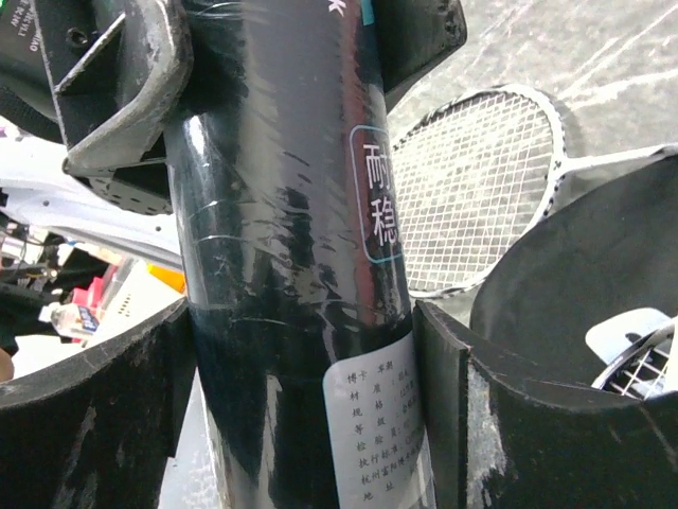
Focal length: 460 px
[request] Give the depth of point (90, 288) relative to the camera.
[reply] 1.415 m
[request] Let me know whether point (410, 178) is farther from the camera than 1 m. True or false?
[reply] false
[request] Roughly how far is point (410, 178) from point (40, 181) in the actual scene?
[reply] 0.334 m
